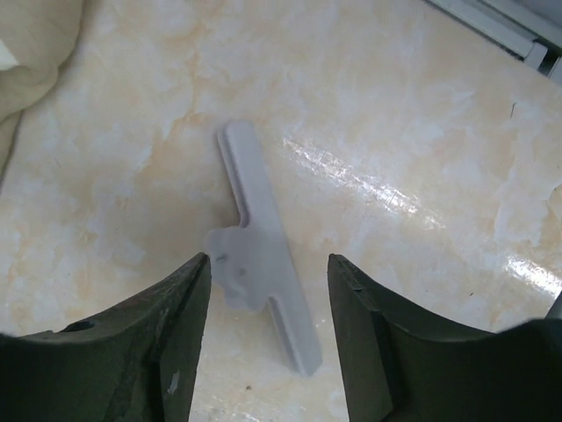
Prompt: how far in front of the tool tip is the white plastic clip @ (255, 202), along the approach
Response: About 5.2 centimeters.

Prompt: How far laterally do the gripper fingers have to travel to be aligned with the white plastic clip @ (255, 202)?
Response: About 1.1 centimeters left, I think.

